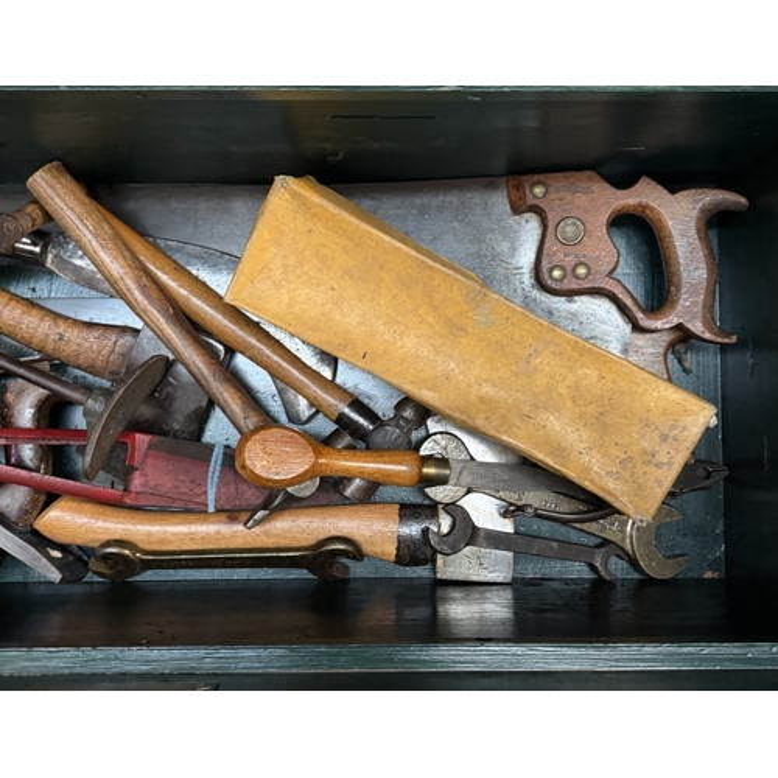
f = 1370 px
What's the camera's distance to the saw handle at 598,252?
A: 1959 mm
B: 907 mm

B

